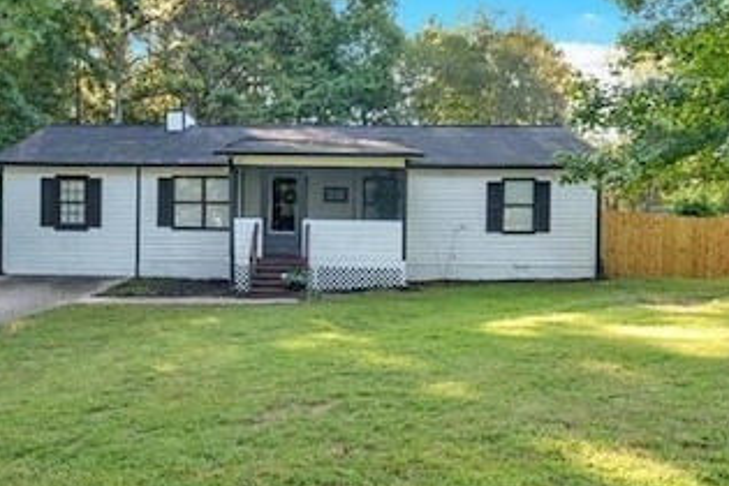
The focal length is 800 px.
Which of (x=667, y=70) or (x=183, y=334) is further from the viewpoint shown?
(x=667, y=70)

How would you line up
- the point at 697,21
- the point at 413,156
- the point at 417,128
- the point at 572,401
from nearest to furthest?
the point at 572,401, the point at 697,21, the point at 413,156, the point at 417,128

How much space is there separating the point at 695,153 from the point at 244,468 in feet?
34.4

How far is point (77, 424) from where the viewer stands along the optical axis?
506 centimetres

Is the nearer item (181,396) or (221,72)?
(181,396)

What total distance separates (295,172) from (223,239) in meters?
2.12

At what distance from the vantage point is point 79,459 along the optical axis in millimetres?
4370

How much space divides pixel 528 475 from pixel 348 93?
92.9ft

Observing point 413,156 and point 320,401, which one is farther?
point 413,156

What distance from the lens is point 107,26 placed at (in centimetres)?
2582

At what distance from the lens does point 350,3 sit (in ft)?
112

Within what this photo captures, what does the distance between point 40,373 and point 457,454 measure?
415cm

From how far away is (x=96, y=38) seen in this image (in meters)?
26.5

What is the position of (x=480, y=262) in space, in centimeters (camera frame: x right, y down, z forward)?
(241, 42, 1733)

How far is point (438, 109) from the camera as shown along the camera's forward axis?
36570mm

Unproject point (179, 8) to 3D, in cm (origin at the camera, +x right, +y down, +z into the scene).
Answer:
(-684, -862, 2894)

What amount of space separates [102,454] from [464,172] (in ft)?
44.3

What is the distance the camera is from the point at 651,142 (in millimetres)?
12484

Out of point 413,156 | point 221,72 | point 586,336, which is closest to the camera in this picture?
point 586,336

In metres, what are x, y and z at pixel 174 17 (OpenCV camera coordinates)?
(-7.02, -8.29, 28.96)

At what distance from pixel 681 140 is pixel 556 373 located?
23.6 feet

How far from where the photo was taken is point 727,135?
39.0 ft

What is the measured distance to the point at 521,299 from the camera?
13.0 meters
